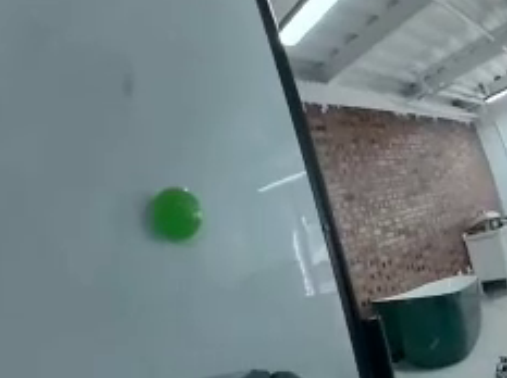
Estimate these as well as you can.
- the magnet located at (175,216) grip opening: 3.6 centimeters.
